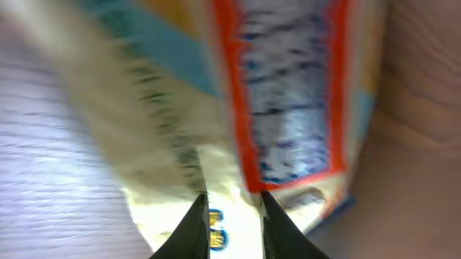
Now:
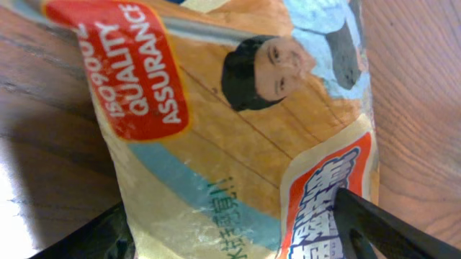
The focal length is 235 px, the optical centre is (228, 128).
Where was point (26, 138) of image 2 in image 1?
out of view
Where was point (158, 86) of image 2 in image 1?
out of view
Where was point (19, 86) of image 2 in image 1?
out of view
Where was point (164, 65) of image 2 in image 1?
out of view
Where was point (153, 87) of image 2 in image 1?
out of view
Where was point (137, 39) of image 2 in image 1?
out of view
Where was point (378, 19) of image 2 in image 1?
out of view
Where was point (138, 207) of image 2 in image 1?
moved
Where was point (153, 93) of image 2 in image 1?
out of view
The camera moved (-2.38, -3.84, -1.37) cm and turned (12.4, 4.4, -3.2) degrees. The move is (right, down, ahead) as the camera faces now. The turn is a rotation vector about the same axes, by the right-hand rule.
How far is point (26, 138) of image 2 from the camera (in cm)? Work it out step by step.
Same point in image 1: out of view, so can't triangulate
Estimated depth: about 7.6 cm
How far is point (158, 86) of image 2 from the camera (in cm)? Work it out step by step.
Same point in image 1: out of view, so can't triangulate
Estimated depth: about 5.5 cm
